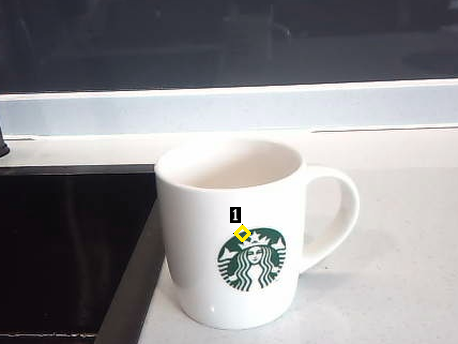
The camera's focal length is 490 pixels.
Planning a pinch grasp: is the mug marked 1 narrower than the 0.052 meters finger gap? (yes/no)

No

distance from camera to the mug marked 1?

0.252 meters

